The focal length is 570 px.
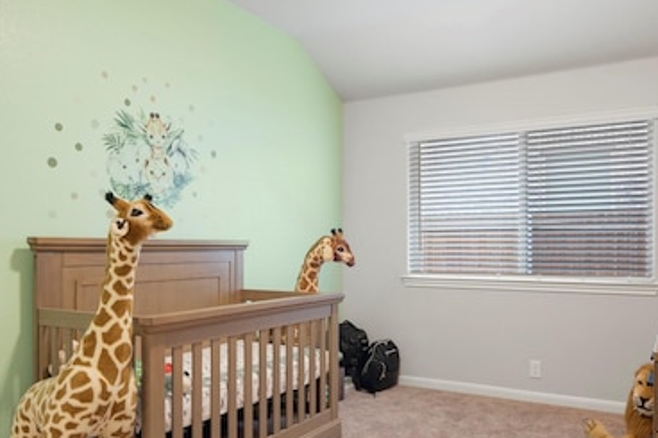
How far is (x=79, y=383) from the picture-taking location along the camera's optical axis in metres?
1.77

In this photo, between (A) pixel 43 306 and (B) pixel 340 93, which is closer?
(A) pixel 43 306

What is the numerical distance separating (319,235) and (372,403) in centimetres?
125

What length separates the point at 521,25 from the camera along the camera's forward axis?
3.36 meters

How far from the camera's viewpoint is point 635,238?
3388mm

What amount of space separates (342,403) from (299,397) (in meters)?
1.01

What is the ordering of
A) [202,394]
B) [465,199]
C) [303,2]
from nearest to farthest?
1. [202,394]
2. [303,2]
3. [465,199]

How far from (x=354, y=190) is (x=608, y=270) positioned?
187cm

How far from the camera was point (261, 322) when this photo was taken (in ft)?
8.05

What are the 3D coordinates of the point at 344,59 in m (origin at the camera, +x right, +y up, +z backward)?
(0.11, 1.08, -4.00)

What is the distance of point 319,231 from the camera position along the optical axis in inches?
164

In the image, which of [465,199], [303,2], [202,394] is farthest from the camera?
[465,199]

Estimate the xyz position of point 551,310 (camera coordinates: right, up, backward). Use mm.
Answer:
(1422, -585, -3571)

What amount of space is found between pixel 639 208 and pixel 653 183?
16 cm

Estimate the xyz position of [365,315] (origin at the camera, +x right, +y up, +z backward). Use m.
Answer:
(0.28, -0.74, -4.29)

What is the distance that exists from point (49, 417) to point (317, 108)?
2.88m

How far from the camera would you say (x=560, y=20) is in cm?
326

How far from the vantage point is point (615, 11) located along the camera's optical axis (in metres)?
3.13

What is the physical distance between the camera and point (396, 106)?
167 inches

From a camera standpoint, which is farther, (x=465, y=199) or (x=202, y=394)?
(x=465, y=199)

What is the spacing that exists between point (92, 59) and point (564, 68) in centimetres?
271

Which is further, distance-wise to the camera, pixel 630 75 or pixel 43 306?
pixel 630 75

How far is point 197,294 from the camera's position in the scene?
2.98 metres
